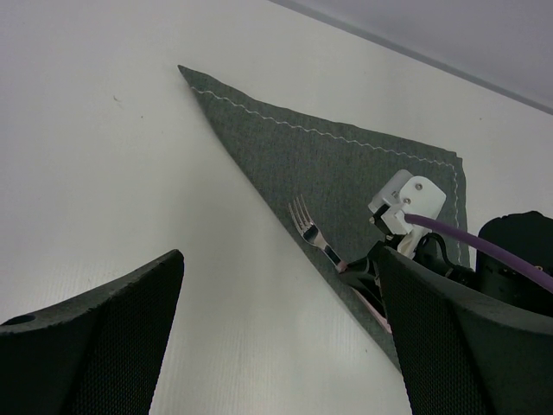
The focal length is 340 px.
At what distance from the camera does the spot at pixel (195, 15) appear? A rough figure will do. It's about 0.46 m away.
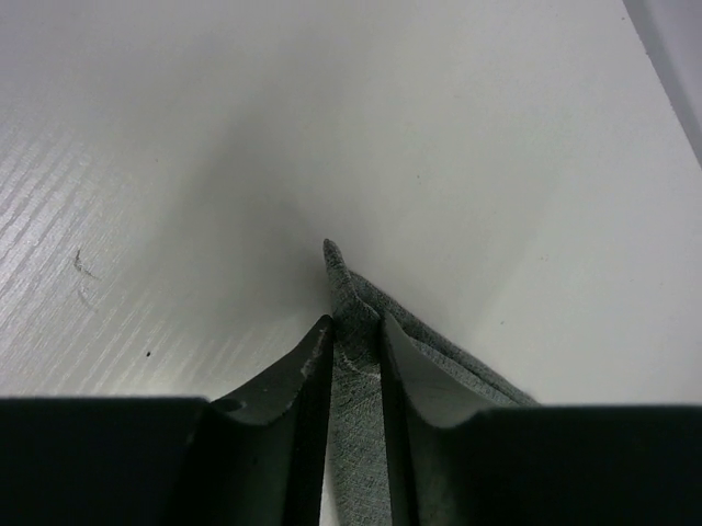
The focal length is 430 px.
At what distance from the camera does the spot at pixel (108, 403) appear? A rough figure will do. It's about 0.03 m away.
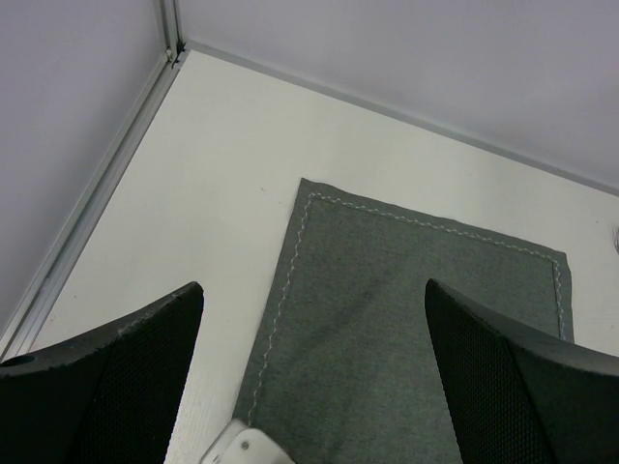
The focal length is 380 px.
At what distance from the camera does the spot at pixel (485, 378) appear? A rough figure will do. It's about 0.09 m away.
